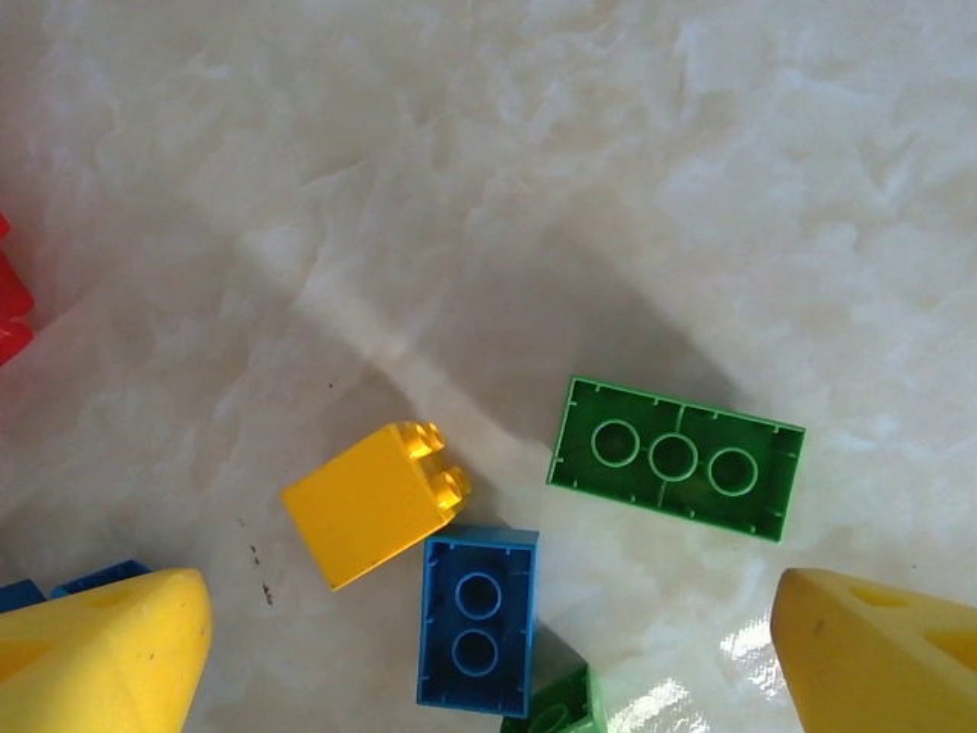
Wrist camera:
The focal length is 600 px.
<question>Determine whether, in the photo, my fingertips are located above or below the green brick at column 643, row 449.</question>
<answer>below</answer>
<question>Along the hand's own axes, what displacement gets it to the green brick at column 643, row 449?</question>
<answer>4.3 cm to the right / 2.0 cm down / 7.4 cm forward</answer>
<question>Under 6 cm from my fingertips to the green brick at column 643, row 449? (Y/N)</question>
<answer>N</answer>
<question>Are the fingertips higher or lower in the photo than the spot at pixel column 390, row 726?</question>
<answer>higher</answer>
